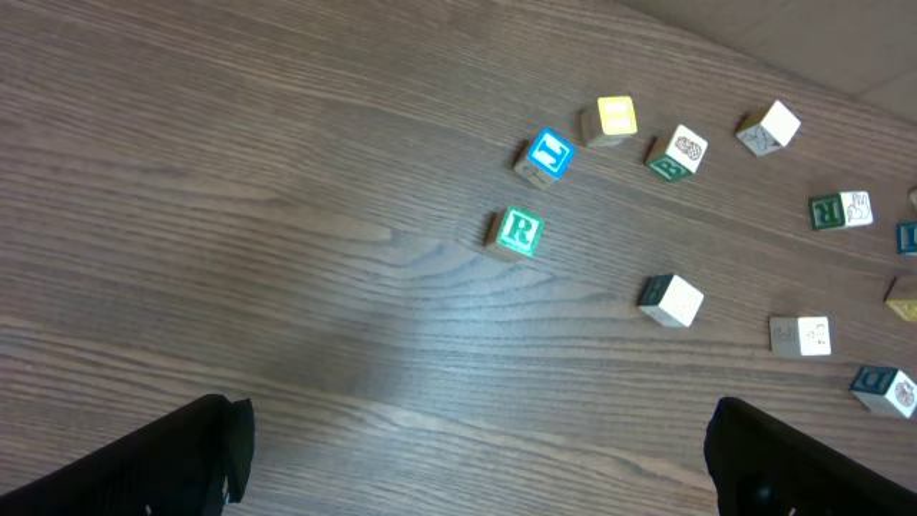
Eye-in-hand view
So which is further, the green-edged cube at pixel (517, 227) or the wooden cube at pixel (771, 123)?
wooden cube
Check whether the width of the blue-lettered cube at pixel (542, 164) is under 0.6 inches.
No.
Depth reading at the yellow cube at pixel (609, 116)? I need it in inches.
14
